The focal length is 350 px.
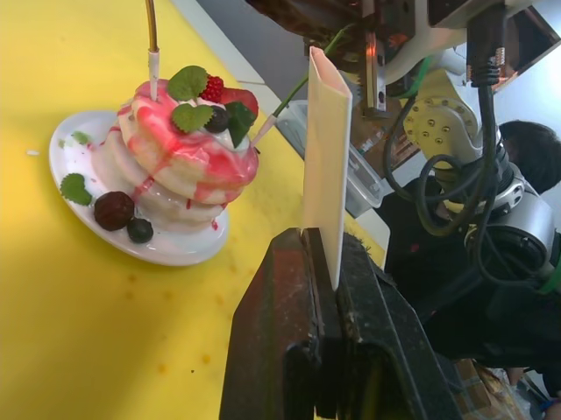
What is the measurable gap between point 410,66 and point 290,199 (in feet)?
0.692

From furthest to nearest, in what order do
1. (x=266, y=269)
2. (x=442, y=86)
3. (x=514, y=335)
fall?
(x=514, y=335) > (x=442, y=86) > (x=266, y=269)

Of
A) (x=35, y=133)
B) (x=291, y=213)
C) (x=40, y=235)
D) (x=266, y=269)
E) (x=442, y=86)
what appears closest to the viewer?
(x=266, y=269)

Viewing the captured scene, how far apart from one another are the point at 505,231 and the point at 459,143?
114mm

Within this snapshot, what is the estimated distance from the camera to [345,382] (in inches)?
2.38

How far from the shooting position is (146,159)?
170 mm

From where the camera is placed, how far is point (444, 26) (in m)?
0.155

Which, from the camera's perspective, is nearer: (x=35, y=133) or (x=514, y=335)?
(x=35, y=133)

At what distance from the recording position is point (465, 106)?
0.856 feet

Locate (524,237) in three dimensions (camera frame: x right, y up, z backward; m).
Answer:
(0.232, -0.024, -0.326)

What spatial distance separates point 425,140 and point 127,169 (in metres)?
0.238

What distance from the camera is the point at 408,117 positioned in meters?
0.291

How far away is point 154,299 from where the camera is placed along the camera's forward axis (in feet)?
0.580

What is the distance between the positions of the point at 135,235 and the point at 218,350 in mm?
75

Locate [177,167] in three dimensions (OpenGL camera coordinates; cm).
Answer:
(-5.1, 2.2, -16.9)

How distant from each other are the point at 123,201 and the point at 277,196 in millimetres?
200

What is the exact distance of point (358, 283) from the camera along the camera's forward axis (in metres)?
0.066

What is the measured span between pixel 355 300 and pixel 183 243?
0.504 feet

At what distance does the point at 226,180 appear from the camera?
0.604 feet

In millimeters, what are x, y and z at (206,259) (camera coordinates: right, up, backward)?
(-45, -29, -207)

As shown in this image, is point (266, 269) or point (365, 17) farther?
point (365, 17)

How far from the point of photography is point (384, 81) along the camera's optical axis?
0.176 m

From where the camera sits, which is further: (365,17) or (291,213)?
(291,213)
